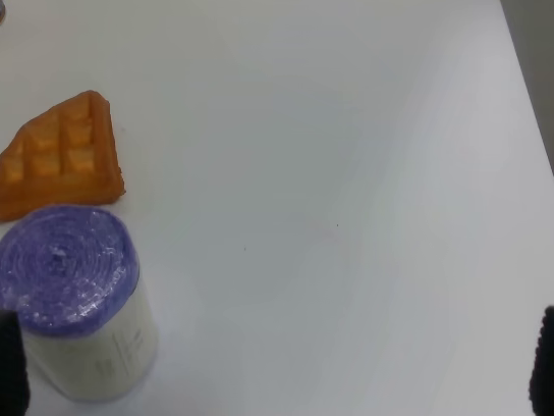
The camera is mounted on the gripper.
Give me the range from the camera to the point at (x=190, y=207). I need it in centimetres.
40.2 centimetres

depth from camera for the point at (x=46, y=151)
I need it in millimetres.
389 millimetres

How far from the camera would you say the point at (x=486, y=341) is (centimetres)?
35.0 centimetres

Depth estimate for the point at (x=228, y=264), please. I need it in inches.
14.9 inches

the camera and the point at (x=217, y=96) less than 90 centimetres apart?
yes

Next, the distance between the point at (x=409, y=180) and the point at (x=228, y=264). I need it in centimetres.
13.7 centimetres

